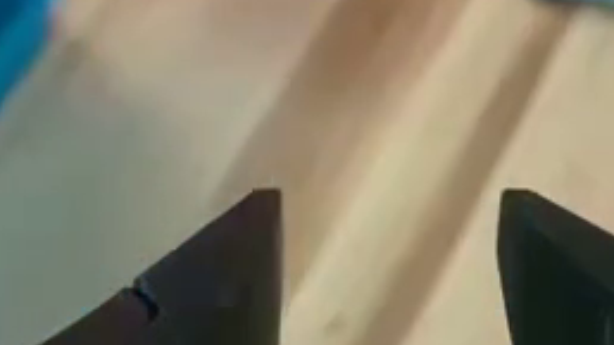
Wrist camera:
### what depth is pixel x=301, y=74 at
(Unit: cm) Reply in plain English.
The z-distance from the camera to pixel x=301, y=74 is 29.1 centimeters.

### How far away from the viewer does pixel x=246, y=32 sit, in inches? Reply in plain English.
The camera sees pixel x=246, y=32 at a depth of 11.3 inches.

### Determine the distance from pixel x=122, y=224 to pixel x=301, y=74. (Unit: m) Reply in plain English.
Pixel x=122, y=224 and pixel x=301, y=74 sit about 0.084 meters from each other.

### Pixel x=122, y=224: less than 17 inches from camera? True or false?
true

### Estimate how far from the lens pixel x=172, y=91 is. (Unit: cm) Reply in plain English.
Measured from the camera, pixel x=172, y=91 is 27.9 centimeters away.

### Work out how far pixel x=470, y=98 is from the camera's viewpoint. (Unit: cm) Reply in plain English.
From where the picture was taken, pixel x=470, y=98 is about 30.4 centimeters away.

